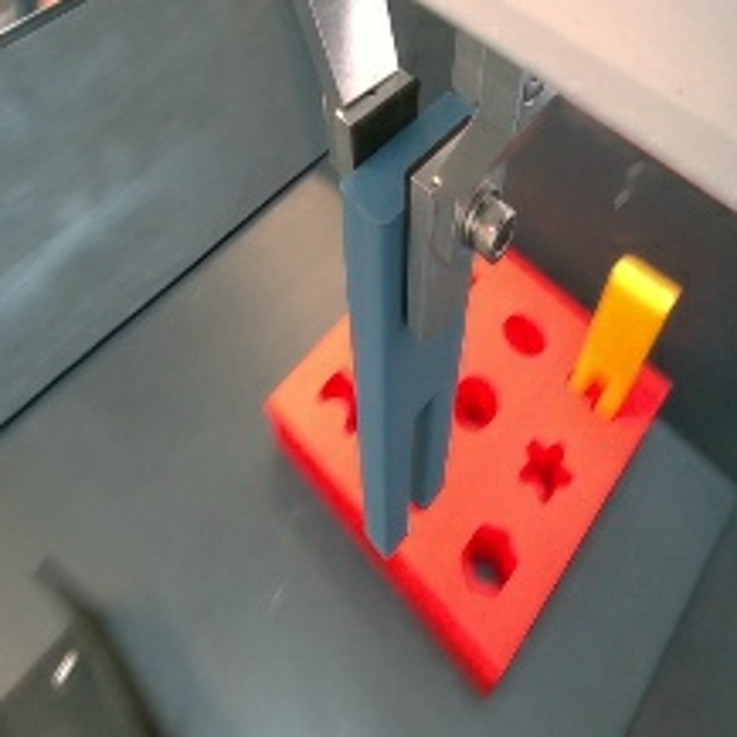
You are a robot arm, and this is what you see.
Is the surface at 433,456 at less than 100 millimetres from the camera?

No

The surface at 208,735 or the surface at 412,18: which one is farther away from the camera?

The surface at 412,18

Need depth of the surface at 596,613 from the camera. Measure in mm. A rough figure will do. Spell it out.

Three hundred ninety-two millimetres

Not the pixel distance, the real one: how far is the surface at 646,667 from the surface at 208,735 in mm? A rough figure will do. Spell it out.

Three hundred fifteen millimetres

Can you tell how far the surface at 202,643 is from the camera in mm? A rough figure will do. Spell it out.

Three hundred ninety-three millimetres

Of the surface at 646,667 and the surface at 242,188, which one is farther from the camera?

The surface at 242,188

